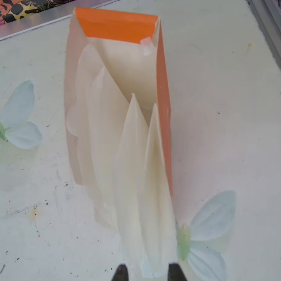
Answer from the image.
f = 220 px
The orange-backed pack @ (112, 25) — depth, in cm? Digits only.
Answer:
13.1
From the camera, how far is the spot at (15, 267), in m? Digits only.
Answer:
0.222
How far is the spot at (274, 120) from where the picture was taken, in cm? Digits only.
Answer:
23.7
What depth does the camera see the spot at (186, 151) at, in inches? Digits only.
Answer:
9.3
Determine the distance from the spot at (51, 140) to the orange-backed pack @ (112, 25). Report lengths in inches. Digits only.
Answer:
6.4
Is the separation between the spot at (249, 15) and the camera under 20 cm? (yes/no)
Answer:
No
